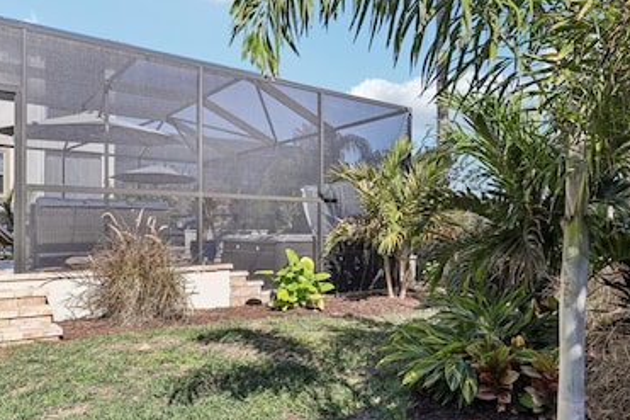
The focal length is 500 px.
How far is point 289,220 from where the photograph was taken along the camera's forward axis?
821 centimetres

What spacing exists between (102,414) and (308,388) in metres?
1.35

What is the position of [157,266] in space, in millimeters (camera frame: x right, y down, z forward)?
(-1892, 686, 6212)

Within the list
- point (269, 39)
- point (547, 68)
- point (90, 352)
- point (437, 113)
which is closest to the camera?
point (547, 68)

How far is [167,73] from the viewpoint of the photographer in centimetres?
719

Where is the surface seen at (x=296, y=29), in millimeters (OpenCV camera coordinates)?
(-92, -962, 2747)

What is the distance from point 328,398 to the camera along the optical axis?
11.2 ft

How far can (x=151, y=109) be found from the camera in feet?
23.1

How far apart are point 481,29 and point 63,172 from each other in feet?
18.0

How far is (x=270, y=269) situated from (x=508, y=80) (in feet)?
20.1

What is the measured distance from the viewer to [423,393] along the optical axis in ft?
11.2

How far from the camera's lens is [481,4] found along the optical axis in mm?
2283

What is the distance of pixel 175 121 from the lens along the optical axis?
721cm

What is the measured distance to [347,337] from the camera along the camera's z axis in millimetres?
5294

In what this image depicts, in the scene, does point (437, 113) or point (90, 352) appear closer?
point (90, 352)

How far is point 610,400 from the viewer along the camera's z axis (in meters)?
2.40

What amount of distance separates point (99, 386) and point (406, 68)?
3.11 metres

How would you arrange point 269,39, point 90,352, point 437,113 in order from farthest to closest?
point 437,113 > point 90,352 > point 269,39

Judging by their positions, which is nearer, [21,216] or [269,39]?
[269,39]

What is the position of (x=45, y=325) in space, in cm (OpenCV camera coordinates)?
(-279, 121, 538)

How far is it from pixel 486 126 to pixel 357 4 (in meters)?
1.05

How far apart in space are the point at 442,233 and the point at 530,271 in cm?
201

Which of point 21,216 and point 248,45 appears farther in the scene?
point 21,216
